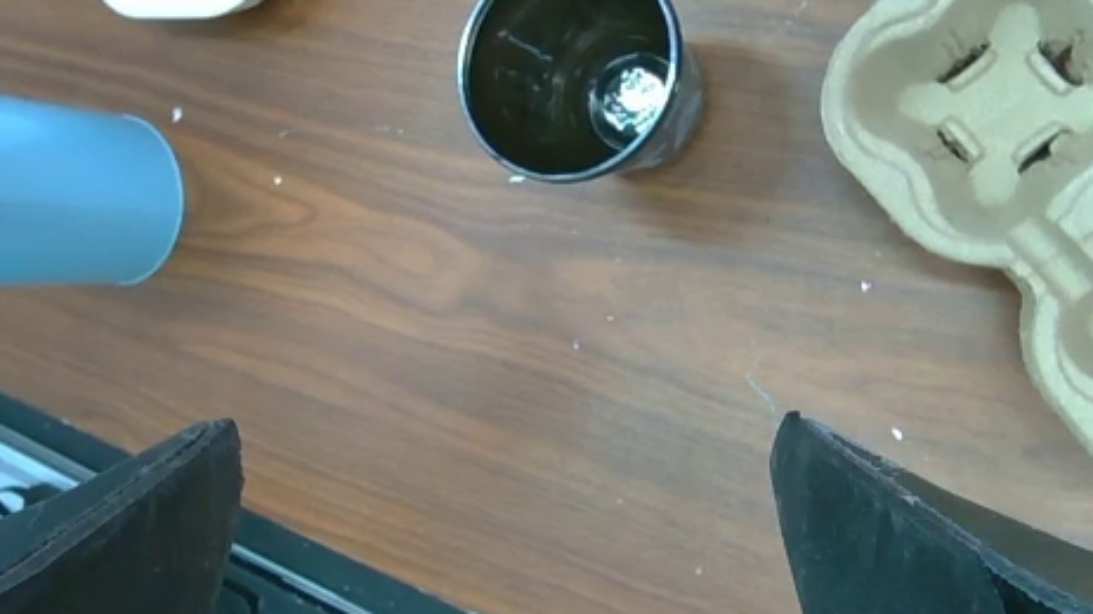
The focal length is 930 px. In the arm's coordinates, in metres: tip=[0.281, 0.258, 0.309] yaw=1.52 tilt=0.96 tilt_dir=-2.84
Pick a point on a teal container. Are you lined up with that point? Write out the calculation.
Teal container: pixel (64, 192)
Spot straight below the gripper: (800, 364)
Error right in the picture ≈ -0.363 m
Error up in the picture ≈ 0.087 m
Picture right, in the arm's axes = (cos(yaw), sin(yaw)) = (cos(1.52), sin(1.52)) = (0.051, 0.999)
Picture up, in the arm's axes = (-sin(yaw), cos(yaw)) = (-0.999, 0.051)
Move = error right * picture right + error up * picture up = -0.363 * (0.051, 0.999) + 0.087 * (-0.999, 0.051) = (-0.105, -0.358) m
New position = tip + move = (0.281, 0.258) + (-0.105, -0.358) = (0.176, -0.100) m
Length of the move = sqrt((-0.105)^2 + (-0.358)^2) = 0.373 m
Lined up (within 0.02 m)? 0.373 >= 0.02, so no
